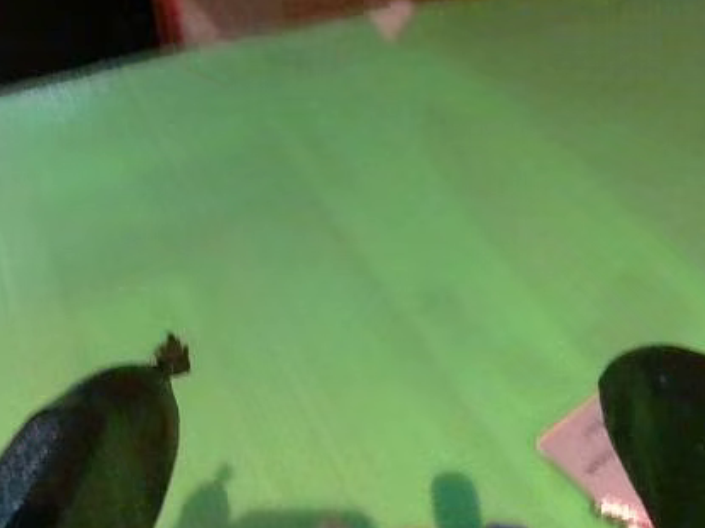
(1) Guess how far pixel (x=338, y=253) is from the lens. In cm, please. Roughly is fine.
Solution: 28 cm
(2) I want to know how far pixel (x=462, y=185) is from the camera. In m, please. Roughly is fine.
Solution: 0.31 m
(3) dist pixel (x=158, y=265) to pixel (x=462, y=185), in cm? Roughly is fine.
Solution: 13 cm
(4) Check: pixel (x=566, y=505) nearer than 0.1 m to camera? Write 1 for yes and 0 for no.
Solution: 0
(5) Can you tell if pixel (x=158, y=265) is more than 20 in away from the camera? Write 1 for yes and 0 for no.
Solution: 0
